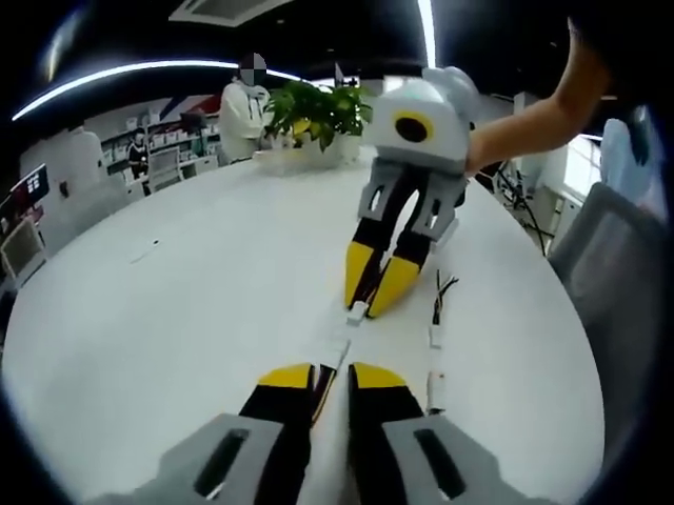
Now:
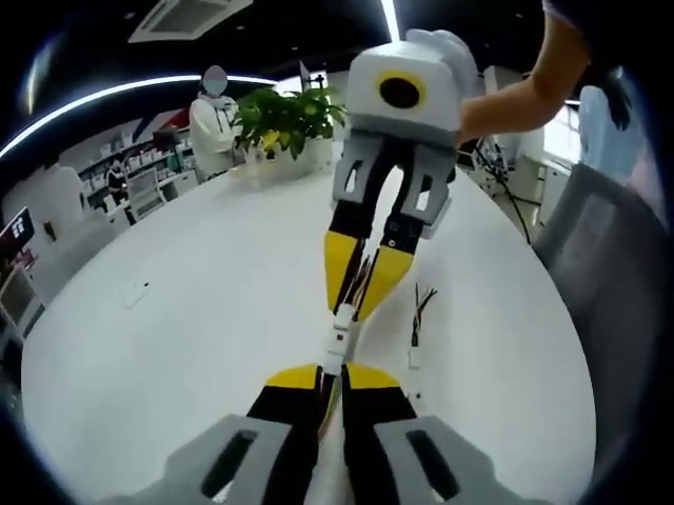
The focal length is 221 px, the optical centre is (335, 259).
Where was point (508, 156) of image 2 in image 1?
[528, 184]
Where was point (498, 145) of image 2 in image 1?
[520, 172]
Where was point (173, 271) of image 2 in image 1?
[185, 234]
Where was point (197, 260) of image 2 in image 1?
[212, 226]
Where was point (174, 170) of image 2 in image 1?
[196, 154]
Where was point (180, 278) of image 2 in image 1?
[192, 239]
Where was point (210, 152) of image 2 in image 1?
[237, 136]
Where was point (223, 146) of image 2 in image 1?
[252, 133]
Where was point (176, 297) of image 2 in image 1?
[184, 255]
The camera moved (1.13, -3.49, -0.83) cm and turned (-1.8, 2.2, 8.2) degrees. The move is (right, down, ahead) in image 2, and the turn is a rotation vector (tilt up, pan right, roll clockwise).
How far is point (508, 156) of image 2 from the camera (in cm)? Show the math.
Same point in image 1: (528, 184)
Lens distortion: too large to triangulate
Estimated depth ≈ 232.7 cm
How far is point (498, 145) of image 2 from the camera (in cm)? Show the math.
Same point in image 1: (520, 172)
Lens distortion: too large to triangulate
Estimated depth ≈ 247.2 cm
